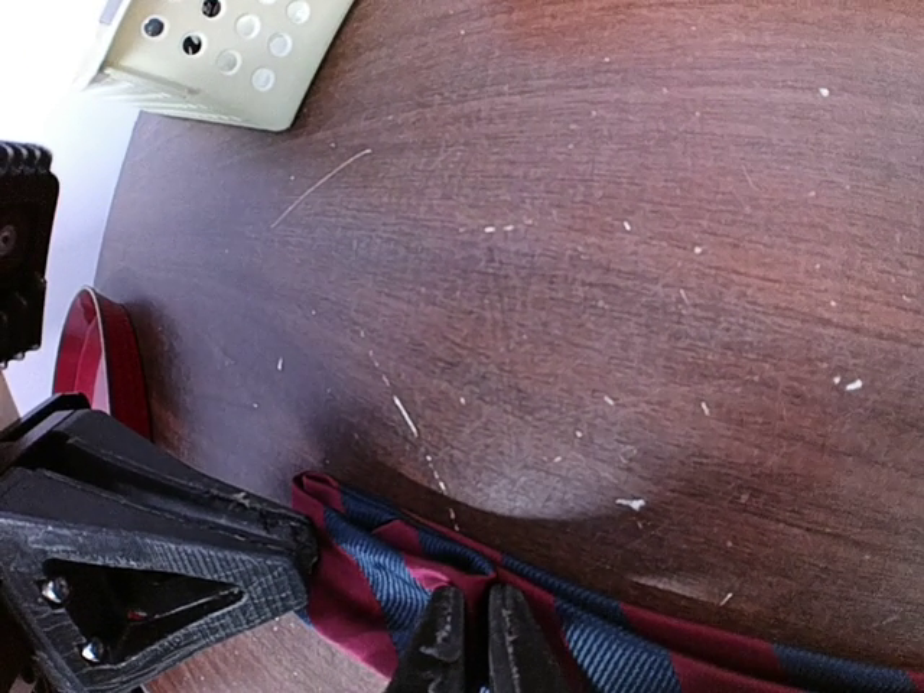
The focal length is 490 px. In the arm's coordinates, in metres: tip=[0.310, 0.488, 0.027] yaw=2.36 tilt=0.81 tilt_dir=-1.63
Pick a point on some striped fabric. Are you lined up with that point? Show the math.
Striped fabric: at (386, 556)
Where the gripper would land if lowered vertically: (476, 607)
Error right in the picture ≈ -0.025 m
Error up in the picture ≈ 0.007 m
Picture right, in the arm's axes = (cos(yaw), sin(yaw)) = (cos(2.36), sin(2.36)) = (-0.710, 0.704)
Picture up, in the arm's axes = (-sin(yaw), cos(yaw)) = (-0.704, -0.710)
Move = error right * picture right + error up * picture up = -0.025 * (-0.710, 0.704) + 0.007 * (-0.704, -0.710) = (0.013, -0.023) m
Goal = tip + move = (0.310, 0.488) + (0.013, -0.023) = (0.323, 0.465) m
Distance to move = sqrt(0.013^2 + (-0.023)^2) = 0.026 m
Lined up (within 0.02 m)? 0.026 >= 0.02, so no
